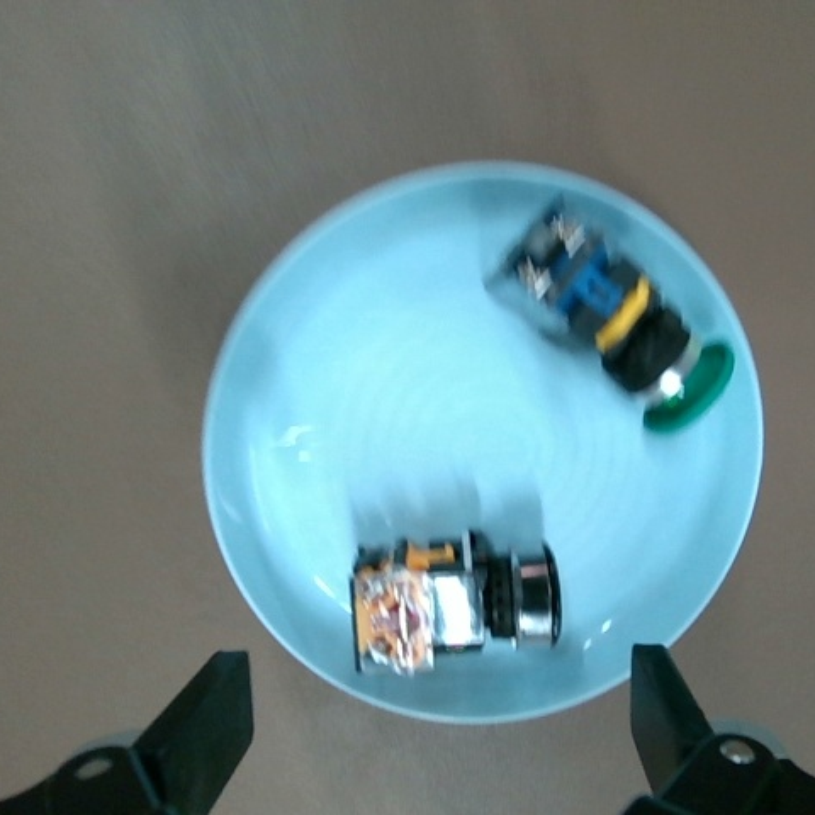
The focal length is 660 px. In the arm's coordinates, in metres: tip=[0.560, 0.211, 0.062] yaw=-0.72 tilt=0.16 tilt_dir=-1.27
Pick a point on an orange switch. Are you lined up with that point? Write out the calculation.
Orange switch: at (447, 605)
Where the gripper would land: (435, 588)
Error right in the picture ≈ 0.004 m
Error up in the picture ≈ -0.006 m
Picture right, in the arm's axes = (cos(yaw), sin(yaw)) = (cos(-0.72), sin(-0.72)) = (0.752, -0.659)
Picture up, in the arm's axes = (-sin(yaw), cos(yaw)) = (0.659, 0.752)
Move = error right × picture right + error up × picture up = 0.004 × (0.752, -0.659) + (-0.006) × (0.659, 0.752) = (-0.001, -0.007) m
New position = tip + move = (0.560, 0.211) + (-0.001, -0.007) = (0.559, 0.204) m
Distance to move = √((-0.001)² + (-0.007)²) = 0.007 m
Lined up (within 0.02 m)? 0.007 < 0.02, so yes
